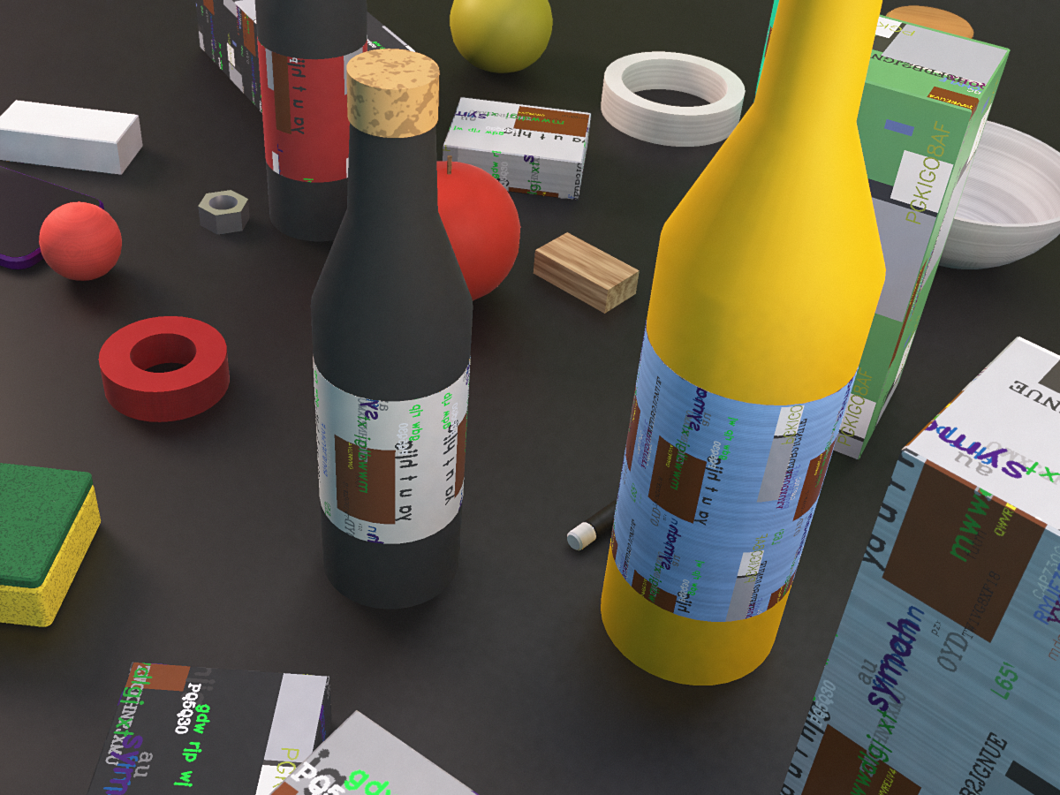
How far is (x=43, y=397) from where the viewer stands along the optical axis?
0.62 metres

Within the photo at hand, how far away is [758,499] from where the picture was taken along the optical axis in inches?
17.50

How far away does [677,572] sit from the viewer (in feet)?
1.56

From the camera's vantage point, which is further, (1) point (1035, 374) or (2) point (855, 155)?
(2) point (855, 155)

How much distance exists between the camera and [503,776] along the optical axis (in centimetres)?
47.2

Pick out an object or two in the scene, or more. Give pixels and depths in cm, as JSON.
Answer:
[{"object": "block", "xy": [586, 272], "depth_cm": 71.0}, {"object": "bottle", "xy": [391, 351], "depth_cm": 44.3}]

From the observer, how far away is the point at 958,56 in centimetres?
54.5

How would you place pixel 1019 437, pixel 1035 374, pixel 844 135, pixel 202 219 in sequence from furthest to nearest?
pixel 202 219 > pixel 844 135 > pixel 1035 374 > pixel 1019 437

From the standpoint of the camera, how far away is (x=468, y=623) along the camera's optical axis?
52.8 cm

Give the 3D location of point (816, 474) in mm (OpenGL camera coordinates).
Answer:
(104, -28, -452)

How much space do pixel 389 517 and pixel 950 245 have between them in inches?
15.79

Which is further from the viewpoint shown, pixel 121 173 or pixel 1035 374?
pixel 121 173

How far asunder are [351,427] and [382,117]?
12.3cm

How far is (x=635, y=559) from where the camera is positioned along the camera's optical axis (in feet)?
1.60

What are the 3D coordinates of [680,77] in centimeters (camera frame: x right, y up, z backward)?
(11.1, 23.7, -92.7)

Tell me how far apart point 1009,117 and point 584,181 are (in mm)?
352

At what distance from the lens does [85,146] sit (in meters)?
0.77

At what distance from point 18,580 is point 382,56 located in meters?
0.25
